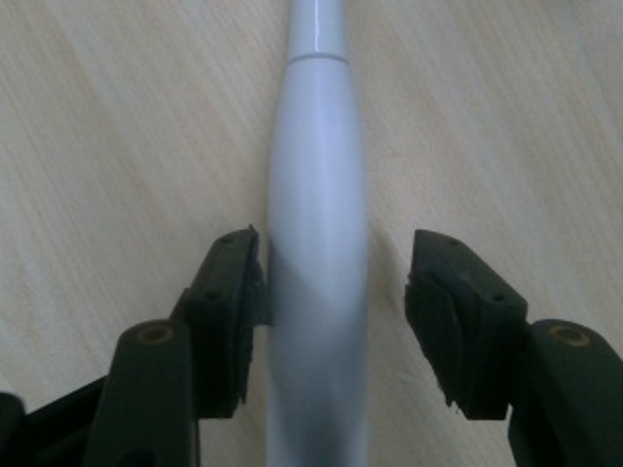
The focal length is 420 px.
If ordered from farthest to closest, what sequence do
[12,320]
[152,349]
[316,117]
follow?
[12,320], [316,117], [152,349]

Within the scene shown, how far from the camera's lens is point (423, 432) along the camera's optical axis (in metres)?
0.125

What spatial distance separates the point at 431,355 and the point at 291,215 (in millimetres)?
40

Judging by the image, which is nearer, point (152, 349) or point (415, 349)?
point (152, 349)

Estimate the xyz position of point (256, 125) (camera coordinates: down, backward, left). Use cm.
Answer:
(-3.0, -11.9, 1.6)

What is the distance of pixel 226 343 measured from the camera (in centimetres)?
6.7

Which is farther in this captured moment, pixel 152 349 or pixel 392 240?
pixel 392 240

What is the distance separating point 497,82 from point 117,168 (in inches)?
4.39

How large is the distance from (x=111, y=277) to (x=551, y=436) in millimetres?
106

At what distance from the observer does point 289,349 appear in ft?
0.292

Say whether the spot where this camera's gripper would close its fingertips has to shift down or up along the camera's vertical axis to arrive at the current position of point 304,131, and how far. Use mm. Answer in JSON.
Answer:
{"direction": "up", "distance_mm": 28}

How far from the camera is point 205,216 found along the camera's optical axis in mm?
118

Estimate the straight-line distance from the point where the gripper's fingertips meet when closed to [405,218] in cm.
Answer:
2.7

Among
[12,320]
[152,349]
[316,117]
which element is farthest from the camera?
[12,320]

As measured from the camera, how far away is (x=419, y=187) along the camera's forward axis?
4.86 inches

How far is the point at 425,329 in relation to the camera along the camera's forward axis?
88 millimetres

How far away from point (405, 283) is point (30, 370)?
0.108 metres

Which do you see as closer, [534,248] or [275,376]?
[275,376]

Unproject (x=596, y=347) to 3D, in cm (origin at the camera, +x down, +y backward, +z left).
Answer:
(1.7, -6.4, -4.2)

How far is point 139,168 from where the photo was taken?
0.380 ft

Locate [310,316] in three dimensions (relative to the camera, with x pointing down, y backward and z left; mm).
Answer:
(17, -88, 0)

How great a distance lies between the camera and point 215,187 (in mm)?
118

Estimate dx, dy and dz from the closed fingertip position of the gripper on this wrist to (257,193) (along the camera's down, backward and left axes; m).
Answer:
(-0.018, -0.006, 0.020)

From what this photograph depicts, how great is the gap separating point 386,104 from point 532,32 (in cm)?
4.9

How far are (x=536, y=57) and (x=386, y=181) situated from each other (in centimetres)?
5.8

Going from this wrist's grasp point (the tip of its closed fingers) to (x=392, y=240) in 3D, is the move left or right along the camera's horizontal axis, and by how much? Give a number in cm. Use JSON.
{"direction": "right", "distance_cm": 1.9}

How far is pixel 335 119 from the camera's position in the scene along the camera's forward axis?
9.0 cm
